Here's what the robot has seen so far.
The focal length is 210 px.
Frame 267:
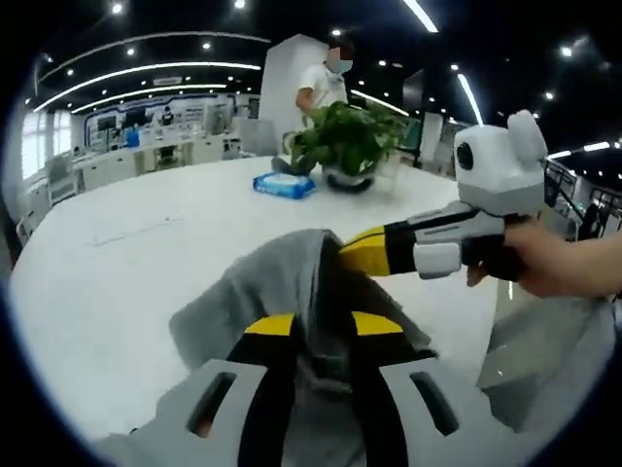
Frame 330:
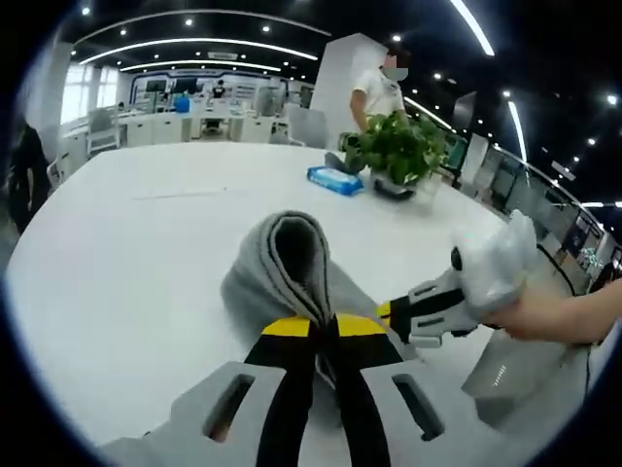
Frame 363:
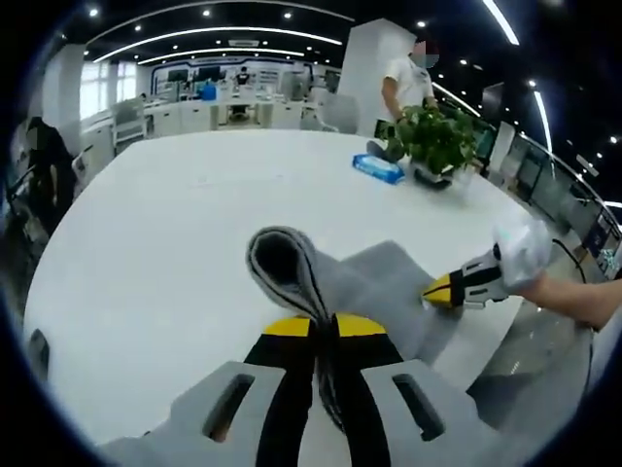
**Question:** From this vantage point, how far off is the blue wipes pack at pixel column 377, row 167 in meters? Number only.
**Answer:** 0.64

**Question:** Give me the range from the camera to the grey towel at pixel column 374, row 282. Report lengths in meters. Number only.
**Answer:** 0.29

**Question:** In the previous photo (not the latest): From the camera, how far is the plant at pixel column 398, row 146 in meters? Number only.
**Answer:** 0.59

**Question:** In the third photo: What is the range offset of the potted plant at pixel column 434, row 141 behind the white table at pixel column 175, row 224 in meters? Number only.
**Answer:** 0.26

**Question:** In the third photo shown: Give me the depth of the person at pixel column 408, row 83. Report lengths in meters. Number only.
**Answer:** 1.28

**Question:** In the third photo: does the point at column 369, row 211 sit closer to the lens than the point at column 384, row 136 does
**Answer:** Yes.

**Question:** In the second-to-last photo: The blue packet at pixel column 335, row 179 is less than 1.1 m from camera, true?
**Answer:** Yes.

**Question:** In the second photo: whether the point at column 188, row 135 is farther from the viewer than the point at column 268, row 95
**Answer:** No.

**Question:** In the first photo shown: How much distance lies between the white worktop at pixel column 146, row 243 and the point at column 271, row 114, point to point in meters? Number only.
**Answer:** 3.93

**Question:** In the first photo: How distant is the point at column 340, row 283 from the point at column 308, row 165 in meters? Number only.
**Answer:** 0.61

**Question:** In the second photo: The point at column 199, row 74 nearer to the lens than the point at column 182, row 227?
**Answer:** No.

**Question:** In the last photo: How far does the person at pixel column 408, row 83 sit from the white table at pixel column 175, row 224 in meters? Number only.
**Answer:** 1.82

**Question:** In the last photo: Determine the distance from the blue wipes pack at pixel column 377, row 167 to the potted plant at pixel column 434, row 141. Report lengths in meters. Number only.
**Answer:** 0.23

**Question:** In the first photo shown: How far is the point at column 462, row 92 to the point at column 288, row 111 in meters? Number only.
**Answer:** 3.98

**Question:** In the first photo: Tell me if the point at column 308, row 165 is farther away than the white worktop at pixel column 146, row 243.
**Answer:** Yes.

